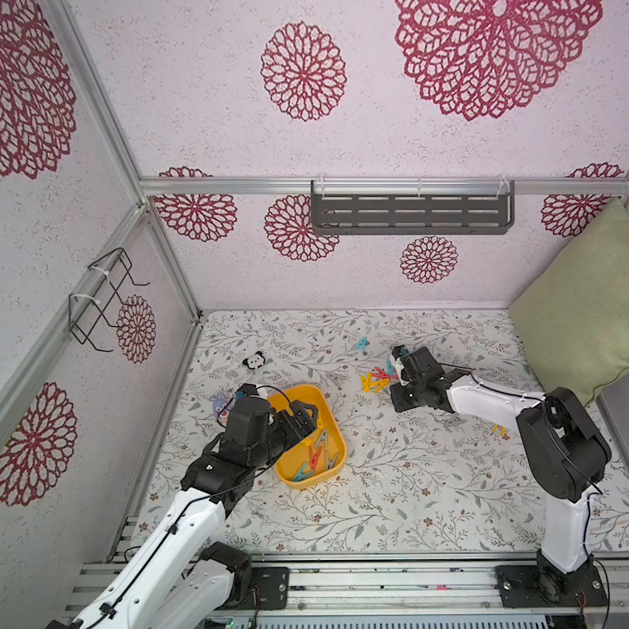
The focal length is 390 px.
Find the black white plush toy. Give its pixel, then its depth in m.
(253, 361), 1.090 m
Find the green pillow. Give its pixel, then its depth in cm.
(611, 302), 86.5 cm
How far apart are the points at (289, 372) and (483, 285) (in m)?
0.652
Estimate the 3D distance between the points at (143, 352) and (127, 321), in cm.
10.7
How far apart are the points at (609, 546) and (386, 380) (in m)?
0.609
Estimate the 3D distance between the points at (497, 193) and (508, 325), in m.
0.416
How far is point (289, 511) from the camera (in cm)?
85.3
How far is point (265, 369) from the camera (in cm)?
109.7
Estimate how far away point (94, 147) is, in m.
0.830
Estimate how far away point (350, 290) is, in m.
1.230
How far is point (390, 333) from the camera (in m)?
1.187
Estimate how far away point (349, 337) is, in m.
1.177
